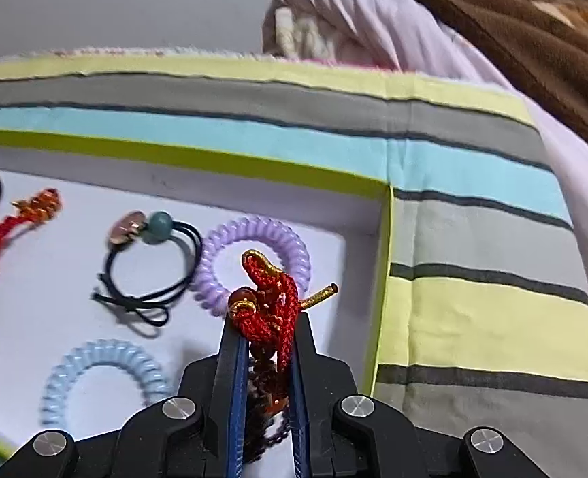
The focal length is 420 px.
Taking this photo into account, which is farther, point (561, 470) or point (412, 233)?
point (412, 233)

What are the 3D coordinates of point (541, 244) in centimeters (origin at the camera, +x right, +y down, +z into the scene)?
(13.3, 0.4, 19.6)

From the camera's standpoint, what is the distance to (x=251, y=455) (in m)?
0.13

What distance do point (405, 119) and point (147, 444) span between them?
0.839 ft

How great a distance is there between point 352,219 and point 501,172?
0.11 meters

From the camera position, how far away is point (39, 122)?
27.5cm

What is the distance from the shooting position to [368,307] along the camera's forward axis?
6.77 inches

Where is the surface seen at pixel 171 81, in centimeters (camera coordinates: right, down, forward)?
(-9.6, -12.5, 30.5)

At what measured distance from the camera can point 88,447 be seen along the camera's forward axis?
6.6 cm

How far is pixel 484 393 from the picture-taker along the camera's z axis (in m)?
0.14

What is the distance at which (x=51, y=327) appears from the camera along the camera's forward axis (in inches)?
6.31

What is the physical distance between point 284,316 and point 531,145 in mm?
243

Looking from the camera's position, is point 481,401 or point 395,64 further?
point 395,64

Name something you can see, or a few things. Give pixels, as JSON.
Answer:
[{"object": "red knotted cord ornament", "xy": [266, 301]}]

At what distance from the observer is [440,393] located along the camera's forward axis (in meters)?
0.14

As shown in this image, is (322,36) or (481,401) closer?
(481,401)

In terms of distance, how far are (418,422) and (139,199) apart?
17.4cm

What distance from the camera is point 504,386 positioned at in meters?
0.14
